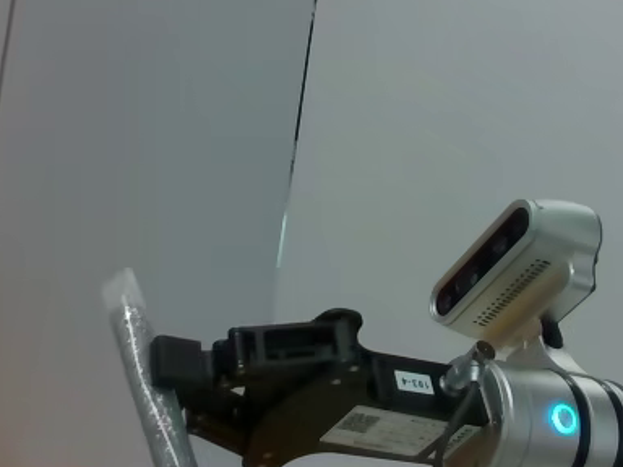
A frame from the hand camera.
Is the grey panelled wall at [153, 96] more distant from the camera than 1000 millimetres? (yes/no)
no
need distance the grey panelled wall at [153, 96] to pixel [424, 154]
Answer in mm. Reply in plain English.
About 293 millimetres.
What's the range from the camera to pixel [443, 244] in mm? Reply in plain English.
Roughly 916 millimetres from the viewpoint.
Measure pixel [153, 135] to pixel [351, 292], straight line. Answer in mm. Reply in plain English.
277 millimetres
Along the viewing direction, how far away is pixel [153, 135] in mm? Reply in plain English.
That's 753 millimetres.
